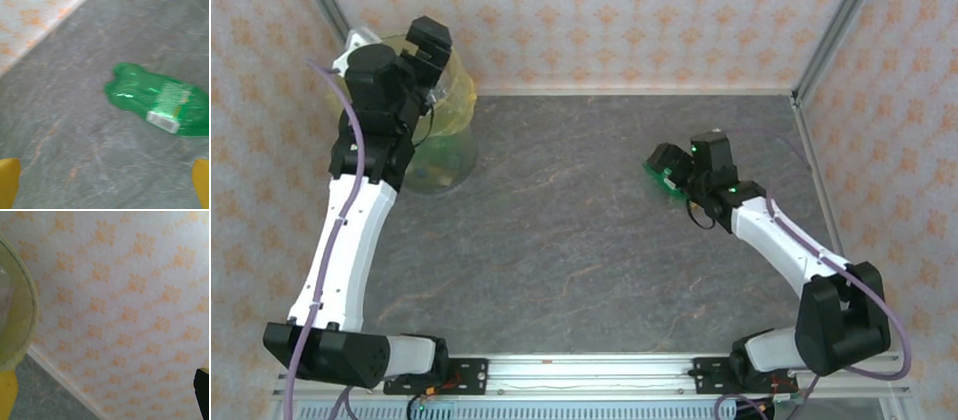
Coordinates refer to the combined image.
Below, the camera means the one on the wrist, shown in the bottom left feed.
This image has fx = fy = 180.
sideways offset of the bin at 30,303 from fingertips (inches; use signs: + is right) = -5.0
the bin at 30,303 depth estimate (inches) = 11.5
